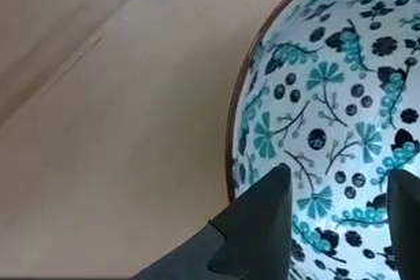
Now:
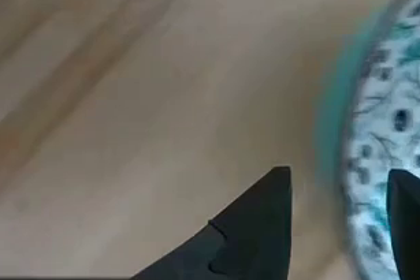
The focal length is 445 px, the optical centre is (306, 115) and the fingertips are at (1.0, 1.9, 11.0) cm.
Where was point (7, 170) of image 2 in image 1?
out of view
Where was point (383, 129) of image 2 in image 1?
[298, 147]
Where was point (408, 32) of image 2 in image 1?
[311, 56]
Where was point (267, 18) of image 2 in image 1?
[179, 50]
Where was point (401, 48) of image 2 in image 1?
[307, 71]
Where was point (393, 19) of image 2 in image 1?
[286, 42]
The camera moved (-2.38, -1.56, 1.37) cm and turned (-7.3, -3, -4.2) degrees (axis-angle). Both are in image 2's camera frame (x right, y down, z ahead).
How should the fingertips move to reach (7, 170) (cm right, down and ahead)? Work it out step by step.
Match in image 1: out of view, so can't triangulate
Estimated depth ≈ 12.3 cm
Right of the camera = (x - centre x) · depth / focal length = (7 - 306) · 12.3 / 445 = -8.3 cm
Down from the camera = (y - centre y) · depth / focal length = (170 - 115) · 12.3 / 445 = 1.5 cm
Offset = (right, down, depth) - fingertips = (-8.3, 1.5, 12.3) - (1.0, 1.9, 11.0) = (-9.3, -0.4, 1.3) cm
If I closed now, would that point be between the fingertips? no
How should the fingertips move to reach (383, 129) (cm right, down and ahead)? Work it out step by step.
Match in image 1: (298, 147)
Lens distortion: small
Corrected for the turn = (298, 147) rotated by (7.3, 3, 4.2) degrees = (321, 90)
Disparity in x = 321 - 383 = -62 px
Pixels from centre = 321 - 306 = 15 px
Depth = (focal length · move right - pixels from centre · move ahead) / disparity = (445 · (-2.38) - 15 · 1.37) / (-62) = (-1059.1 - 20.55) / (-62) = -1079.65 / (-62) = 17.4 cm
Right of the camera = (x - centre x) · depth / focal length = (383 - 306) · 17.4 / 445 = 3.0 cm
Down from the camera = (y - centre y) · depth / focal length = (129 - 115) · 17.4 / 445 = 0.5 cm
Offset = (right, down, depth) - fingertips = (3.0, 0.5, 17.4) - (1.0, 1.9, 11.0) = (2.0, -1.4, 6.4) cm
If I closed now, would that point be between the fingertips? no
